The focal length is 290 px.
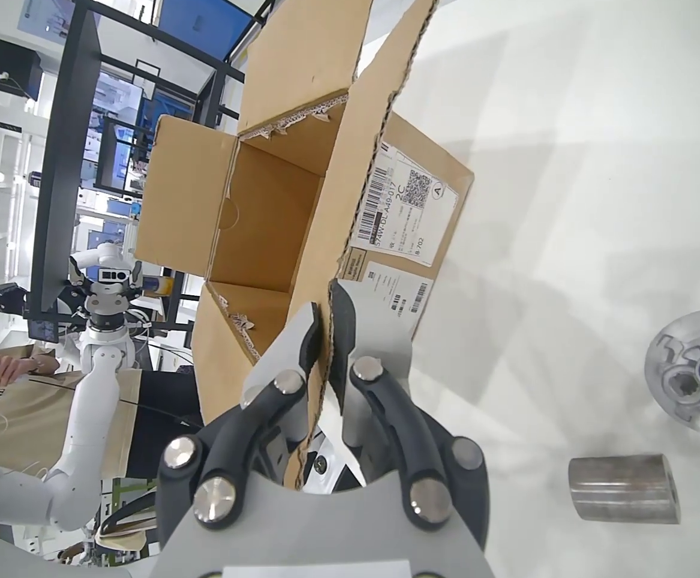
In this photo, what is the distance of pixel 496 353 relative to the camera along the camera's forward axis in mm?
258

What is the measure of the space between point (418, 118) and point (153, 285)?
0.892 meters

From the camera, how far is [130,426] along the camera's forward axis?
751mm

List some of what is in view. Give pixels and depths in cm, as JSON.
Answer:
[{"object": "box", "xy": [261, 200], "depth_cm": 47.1}, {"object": "cylinder", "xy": [623, 488], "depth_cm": 15.6}]

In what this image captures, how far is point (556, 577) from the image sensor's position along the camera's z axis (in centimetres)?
19.8

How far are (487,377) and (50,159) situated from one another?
97.3 centimetres

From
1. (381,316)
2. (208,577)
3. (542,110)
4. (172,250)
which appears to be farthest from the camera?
(172,250)

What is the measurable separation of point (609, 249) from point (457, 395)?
0.175 metres

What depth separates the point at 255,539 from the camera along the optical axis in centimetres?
5.0

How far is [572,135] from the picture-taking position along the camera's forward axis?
0.228 metres

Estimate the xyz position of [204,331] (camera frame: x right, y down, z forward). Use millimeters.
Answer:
(-210, 66, 406)

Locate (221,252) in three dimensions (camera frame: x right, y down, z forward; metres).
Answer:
(-0.209, -0.052, 0.460)

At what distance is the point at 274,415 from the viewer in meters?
0.076

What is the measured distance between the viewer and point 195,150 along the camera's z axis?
418 mm

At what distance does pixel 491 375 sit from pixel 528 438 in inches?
2.11

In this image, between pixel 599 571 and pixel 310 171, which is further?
pixel 310 171

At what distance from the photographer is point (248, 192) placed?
0.456 meters

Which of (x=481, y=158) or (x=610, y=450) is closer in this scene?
(x=610, y=450)
